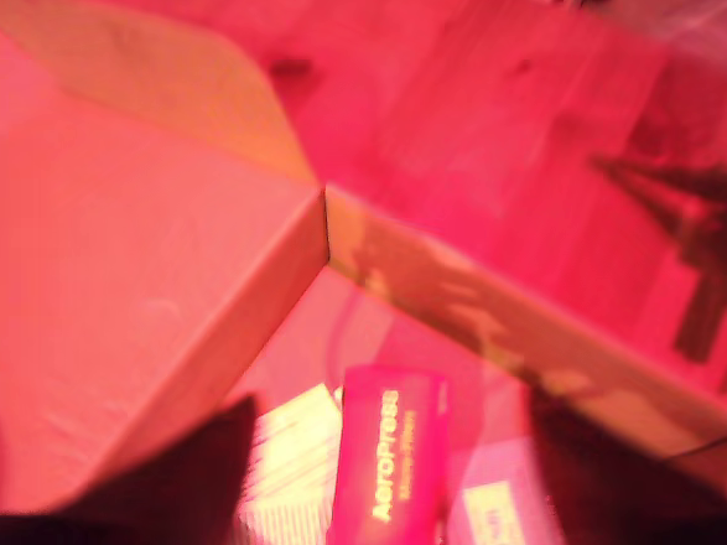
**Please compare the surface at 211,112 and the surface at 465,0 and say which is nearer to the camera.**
The surface at 211,112.

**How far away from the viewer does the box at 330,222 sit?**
Roughly 28.2 cm.

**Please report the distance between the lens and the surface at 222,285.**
Roughly 24.2 cm.

